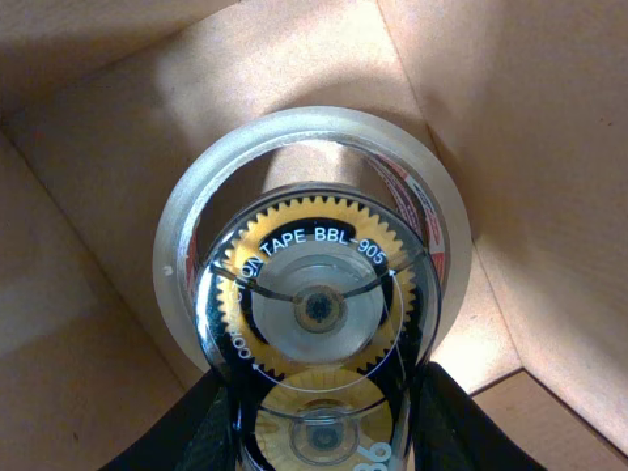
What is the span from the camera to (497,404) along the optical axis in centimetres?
17.0

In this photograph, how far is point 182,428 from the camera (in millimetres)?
67

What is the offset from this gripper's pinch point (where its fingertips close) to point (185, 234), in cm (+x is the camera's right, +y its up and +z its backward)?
(-3.7, 3.4, -2.5)

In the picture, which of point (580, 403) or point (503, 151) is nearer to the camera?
point (503, 151)

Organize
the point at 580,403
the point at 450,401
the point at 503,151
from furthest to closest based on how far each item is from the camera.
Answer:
the point at 580,403 > the point at 503,151 > the point at 450,401

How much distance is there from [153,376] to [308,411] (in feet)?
0.312

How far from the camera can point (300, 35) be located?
0.472 ft

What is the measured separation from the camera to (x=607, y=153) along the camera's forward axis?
3.21 inches

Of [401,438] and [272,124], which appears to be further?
[272,124]

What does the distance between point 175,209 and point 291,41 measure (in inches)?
2.79

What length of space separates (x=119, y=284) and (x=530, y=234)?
0.462ft

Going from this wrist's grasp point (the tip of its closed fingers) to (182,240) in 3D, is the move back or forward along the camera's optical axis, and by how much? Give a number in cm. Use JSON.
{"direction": "forward", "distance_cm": 2.5}

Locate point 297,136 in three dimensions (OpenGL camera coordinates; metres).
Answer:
(-0.005, 0.028, -0.119)

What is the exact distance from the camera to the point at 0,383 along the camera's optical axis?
3.58 inches

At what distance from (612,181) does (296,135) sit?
7.6 centimetres

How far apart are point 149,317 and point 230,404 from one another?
0.091 m

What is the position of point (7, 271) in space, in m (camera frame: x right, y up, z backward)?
(-0.079, -0.009, -0.109)

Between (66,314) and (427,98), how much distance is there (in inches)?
5.24

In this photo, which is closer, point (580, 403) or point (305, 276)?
point (305, 276)

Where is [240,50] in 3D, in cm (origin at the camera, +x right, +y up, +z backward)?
(-2.5, 6.2, -14.3)

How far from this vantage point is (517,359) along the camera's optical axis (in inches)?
7.27

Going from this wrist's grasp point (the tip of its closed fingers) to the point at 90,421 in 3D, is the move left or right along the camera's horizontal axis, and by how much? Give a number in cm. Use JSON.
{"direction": "left", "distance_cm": 5.9}

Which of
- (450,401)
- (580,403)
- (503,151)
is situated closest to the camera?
(450,401)

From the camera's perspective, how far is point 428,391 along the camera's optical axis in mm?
81

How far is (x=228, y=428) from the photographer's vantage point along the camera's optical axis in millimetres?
85

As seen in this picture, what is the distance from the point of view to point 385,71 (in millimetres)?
150

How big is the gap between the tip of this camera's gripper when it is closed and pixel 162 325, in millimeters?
89
